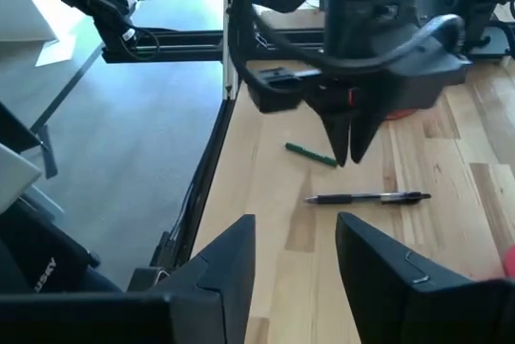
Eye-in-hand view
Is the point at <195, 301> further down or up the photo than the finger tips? down
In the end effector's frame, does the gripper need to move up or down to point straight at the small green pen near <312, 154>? down
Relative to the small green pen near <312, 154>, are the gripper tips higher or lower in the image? lower
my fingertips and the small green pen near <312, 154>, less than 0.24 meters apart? no
